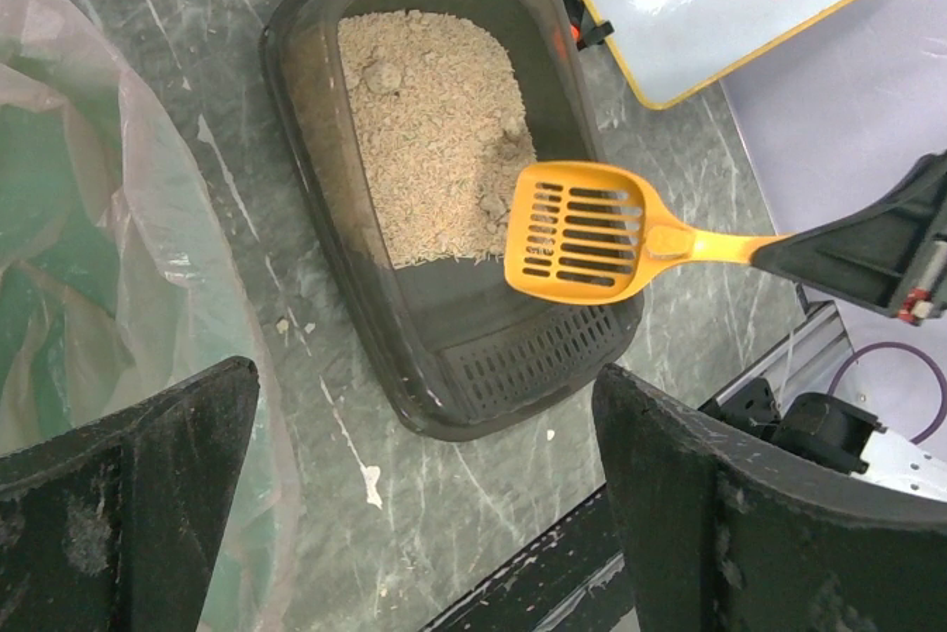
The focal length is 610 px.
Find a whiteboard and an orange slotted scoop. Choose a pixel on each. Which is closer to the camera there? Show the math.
Whiteboard: pixel (702, 11), depth ≈ 59.2 cm
Orange slotted scoop: pixel (594, 238), depth ≈ 45.4 cm
Depths: 45.4 < 59.2
Answer: orange slotted scoop
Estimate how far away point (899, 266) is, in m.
0.354
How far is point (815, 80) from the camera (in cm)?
70.8
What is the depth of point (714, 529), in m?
0.082
